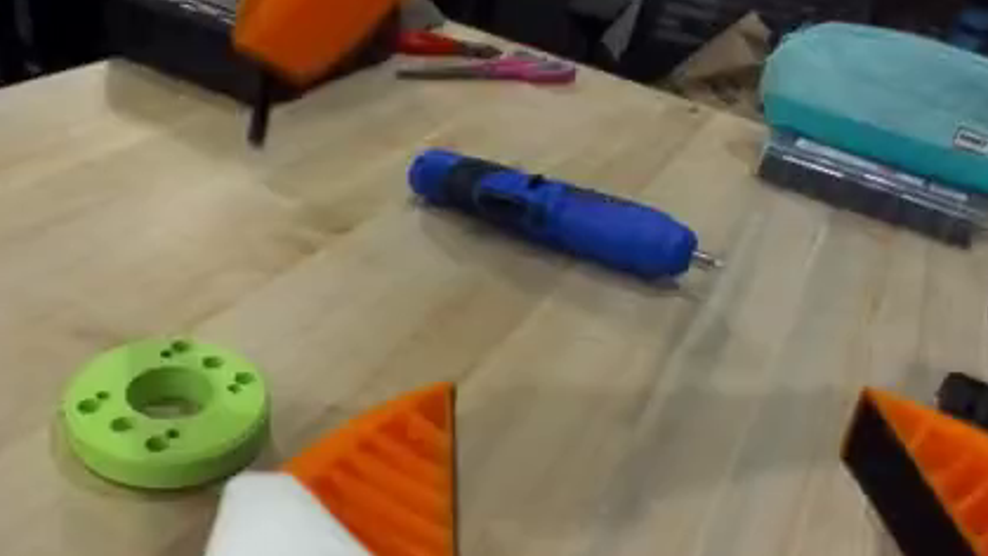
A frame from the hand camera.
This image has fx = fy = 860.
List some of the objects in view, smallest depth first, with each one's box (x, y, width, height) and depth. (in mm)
1. green plastic ring: [61, 339, 210, 151]; 402 mm
2. blue electric screwdriver: [408, 148, 314, 132]; 568 mm
3. red pliers: [396, 31, 106, 28]; 880 mm
4. pink scissors: [396, 52, 182, 33]; 881 mm
5. brown paper bag: [663, 12, 108, 108]; 1514 mm

